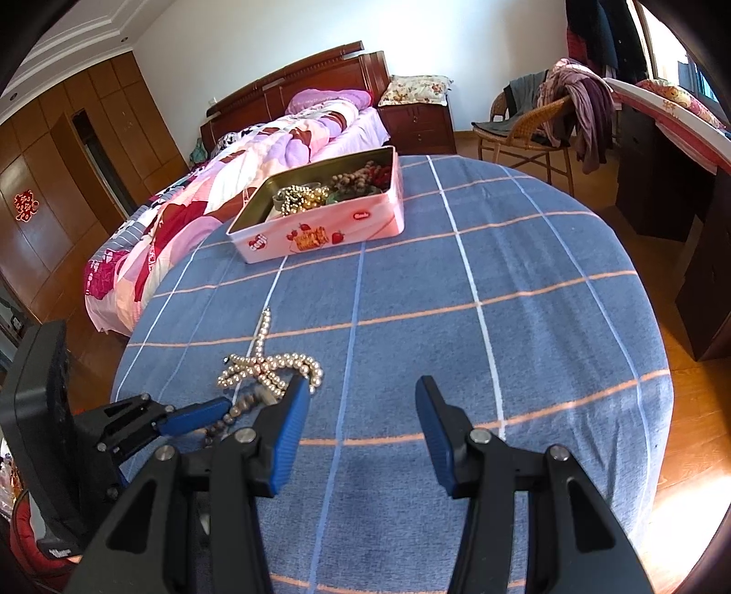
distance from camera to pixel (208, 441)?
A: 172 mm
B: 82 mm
A
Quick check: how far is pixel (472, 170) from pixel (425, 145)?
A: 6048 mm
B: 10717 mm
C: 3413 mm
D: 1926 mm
D
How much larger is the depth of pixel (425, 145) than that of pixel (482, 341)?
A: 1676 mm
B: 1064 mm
A
